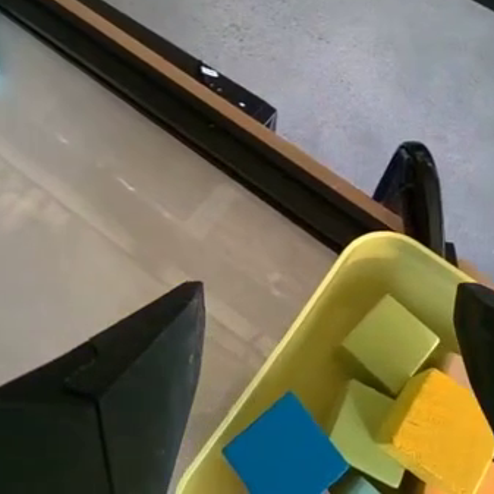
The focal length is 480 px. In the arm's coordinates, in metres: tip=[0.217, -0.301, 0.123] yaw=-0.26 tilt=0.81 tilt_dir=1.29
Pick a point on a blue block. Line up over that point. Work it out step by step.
Blue block: pixel (283, 456)
Spot straight below the gripper: (299, 377)
Gap right in the picture ≈ -0.008 m
Gap up in the picture ≈ -0.030 m
Picture right, in the arm's axes = (cos(yaw), sin(yaw)) = (cos(-0.26), sin(-0.26)) = (0.966, -0.257)
Picture up, in the arm's axes = (-sin(yaw), cos(yaw)) = (0.257, 0.966)
Move = gap right · picture right + gap up · picture up = -0.008 · (0.966, -0.257) + (-0.030) · (0.257, 0.966) = (-0.015, -0.027) m
Target = tip + move = (0.217, -0.301) + (-0.015, -0.027) = (0.202, -0.328) m
Length of the move = √((-0.015)² + (-0.027)²) = 0.031 m
Lined up before the move (within 0.02 m)? 0.031 ≥ 0.02, so no
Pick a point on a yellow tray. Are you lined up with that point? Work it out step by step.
Yellow tray: pixel (387, 266)
Spot straight below the gripper: (299, 377)
Gap right in the picture ≈ 0.032 m
Gap up in the picture ≈ 0.036 m
Picture right, in the arm's axes = (cos(yaw), sin(yaw)) = (cos(-0.26), sin(-0.26)) = (0.966, -0.257)
Picture up, in the arm's axes = (-sin(yaw), cos(yaw)) = (0.257, 0.966)
Move = gap right · picture right + gap up · picture up = 0.032 · (0.966, -0.257) + 0.036 · (0.257, 0.966) = (0.040, 0.027) m
Target = tip + move = (0.217, -0.301) + (0.040, 0.027) = (0.257, -0.274) m
Length of the move = √(0.040² + 0.027²) = 0.048 m
Lined up (within 0.02 m)? 0.048 ≥ 0.02, so no
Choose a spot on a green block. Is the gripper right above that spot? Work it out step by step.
Green block: pixel (390, 342)
Spot straight below the gripper: (299, 377)
Gap right in the picture ≈ 0.037 m
Gap up in the picture ≈ 0.013 m
Picture right, in the arm's axes = (cos(yaw), sin(yaw)) = (cos(-0.26), sin(-0.26)) = (0.966, -0.257)
Picture up, in the arm's axes = (-sin(yaw), cos(yaw)) = (0.257, 0.966)
Move = gap right · picture right + gap up · picture up = 0.037 · (0.966, -0.257) + 0.013 · (0.257, 0.966) = (0.039, 0.003) m
Target = tip + move = (0.217, -0.301) + (0.039, 0.003) = (0.256, -0.298) m
Length of the move = √(0.039² + 0.003²) = 0.039 m
Lined up (within 0.02 m)? 0.039 ≥ 0.02, so no
